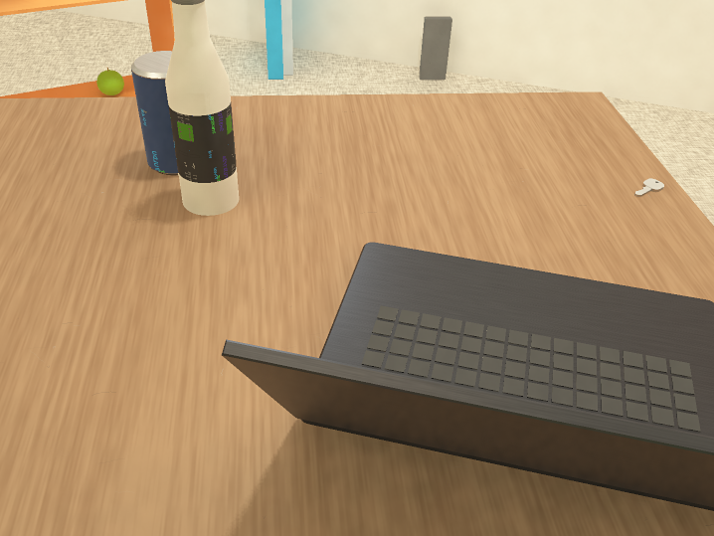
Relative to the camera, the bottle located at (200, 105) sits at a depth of 0.677 m.
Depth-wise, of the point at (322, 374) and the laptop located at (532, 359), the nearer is the point at (322, 374).
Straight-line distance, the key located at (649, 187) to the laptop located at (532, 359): 0.348 m.
